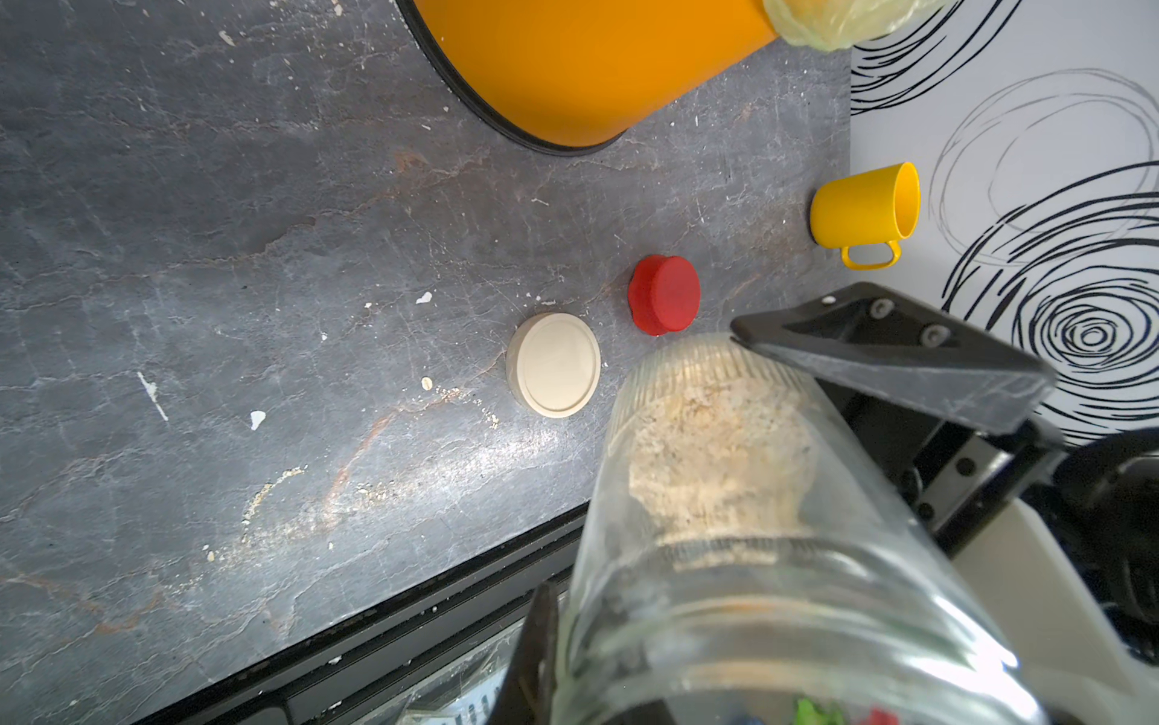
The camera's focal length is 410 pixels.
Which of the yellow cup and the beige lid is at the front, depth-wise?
the beige lid
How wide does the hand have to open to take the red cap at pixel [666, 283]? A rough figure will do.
71 mm
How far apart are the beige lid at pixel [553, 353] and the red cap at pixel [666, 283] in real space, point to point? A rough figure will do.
125 mm
